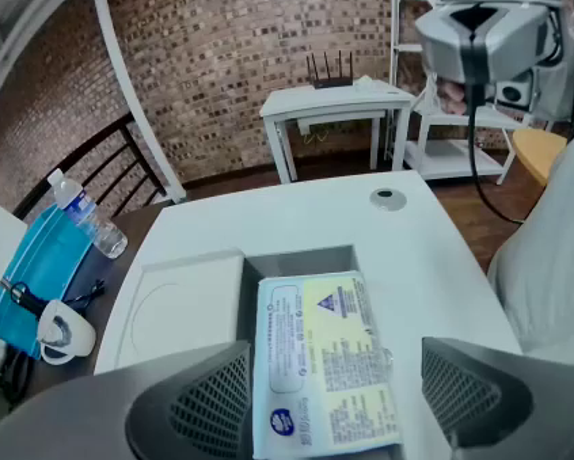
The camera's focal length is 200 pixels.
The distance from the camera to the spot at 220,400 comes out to 5.7 cm.
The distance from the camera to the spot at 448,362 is 4.6 cm.
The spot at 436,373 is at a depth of 5.3 cm.
